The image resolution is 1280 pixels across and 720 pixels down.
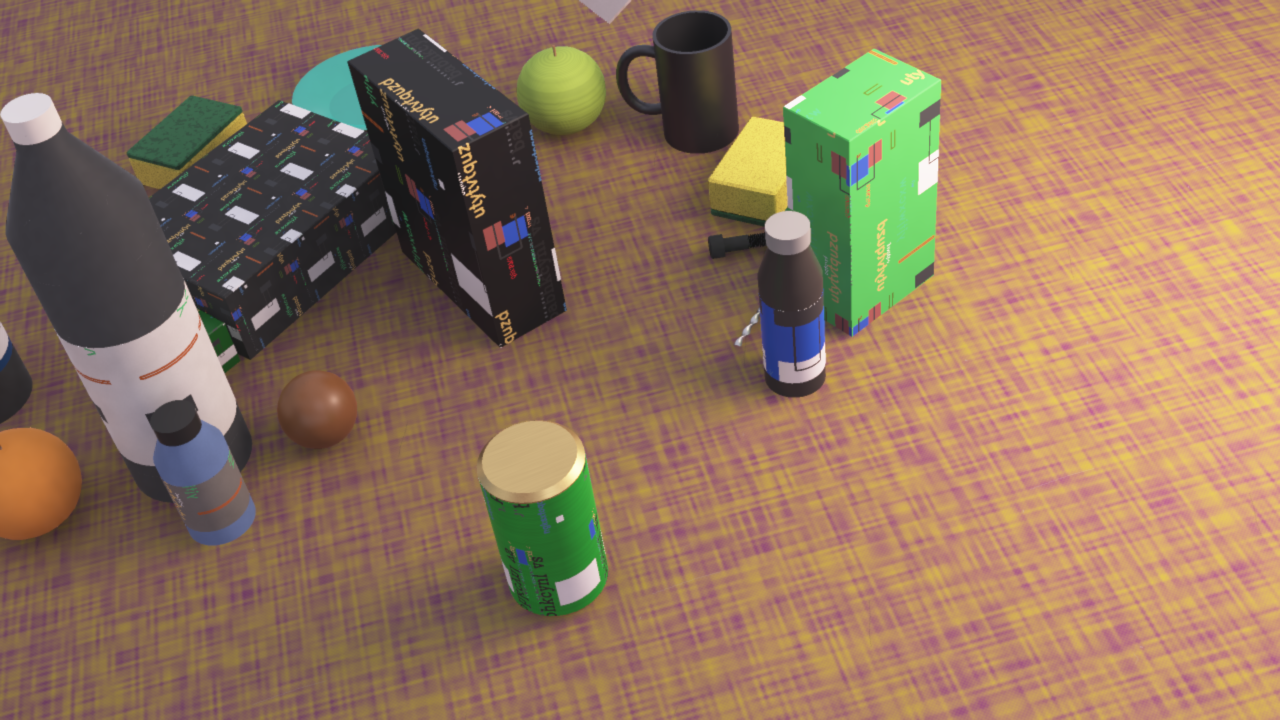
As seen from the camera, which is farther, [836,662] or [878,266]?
[878,266]

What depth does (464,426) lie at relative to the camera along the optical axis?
3.577 ft

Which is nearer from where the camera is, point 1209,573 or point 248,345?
point 1209,573

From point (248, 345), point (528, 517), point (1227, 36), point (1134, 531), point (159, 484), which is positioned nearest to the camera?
point (528, 517)

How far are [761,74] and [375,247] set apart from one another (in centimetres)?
39.3

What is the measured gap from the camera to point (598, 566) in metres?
0.949

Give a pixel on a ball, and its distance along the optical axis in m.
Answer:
(317, 409), 1.051 m

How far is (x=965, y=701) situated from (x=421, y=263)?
568 mm

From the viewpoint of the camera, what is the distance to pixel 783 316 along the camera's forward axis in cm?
102.0

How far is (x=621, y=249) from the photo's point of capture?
1.214 m

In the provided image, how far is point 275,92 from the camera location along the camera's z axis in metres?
1.437

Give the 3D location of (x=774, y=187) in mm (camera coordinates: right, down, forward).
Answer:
(107, -138, 1188)

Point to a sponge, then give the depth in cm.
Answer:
(751, 175), 120.3 cm

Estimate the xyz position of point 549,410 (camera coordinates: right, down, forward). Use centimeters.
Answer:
(-6.6, 3.7, 109.2)

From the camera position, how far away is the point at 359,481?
1.063m

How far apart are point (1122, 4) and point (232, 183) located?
0.821 meters

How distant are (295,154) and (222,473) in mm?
346

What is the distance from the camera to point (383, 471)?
106.7 centimetres

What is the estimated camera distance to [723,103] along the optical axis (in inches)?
49.86
